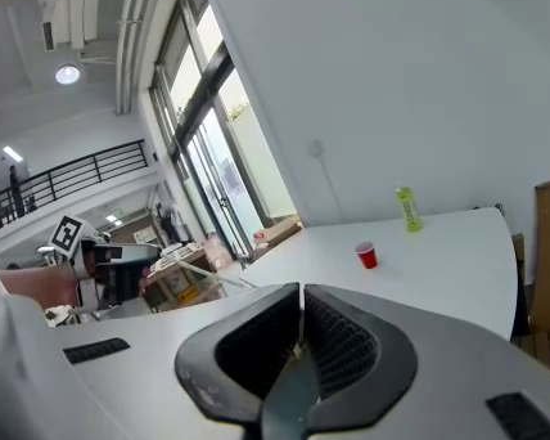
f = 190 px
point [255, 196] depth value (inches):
89
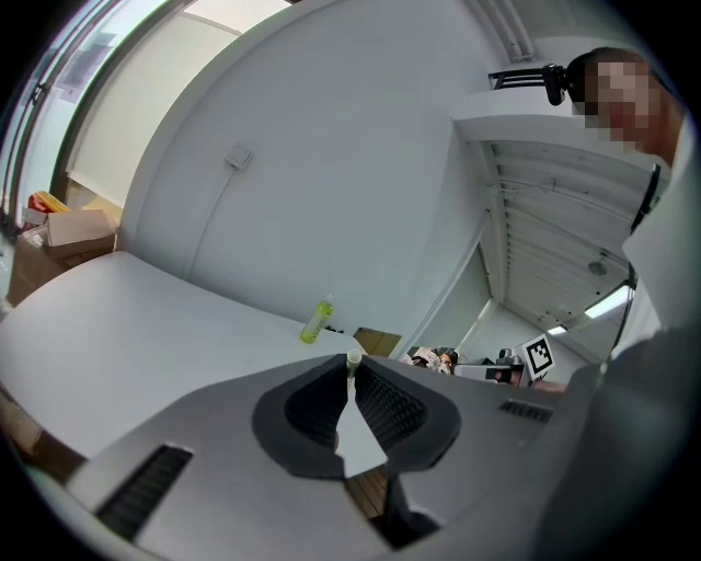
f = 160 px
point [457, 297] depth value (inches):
100
